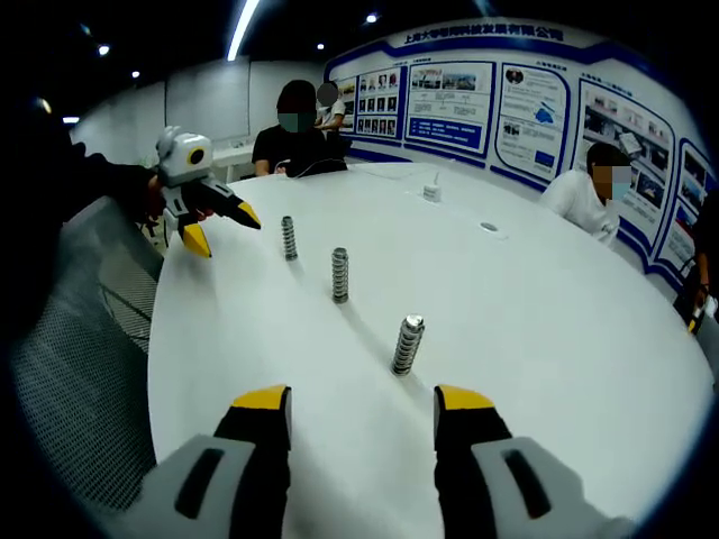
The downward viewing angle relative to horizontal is 34 deg.
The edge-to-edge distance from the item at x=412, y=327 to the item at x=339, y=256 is 87 mm.
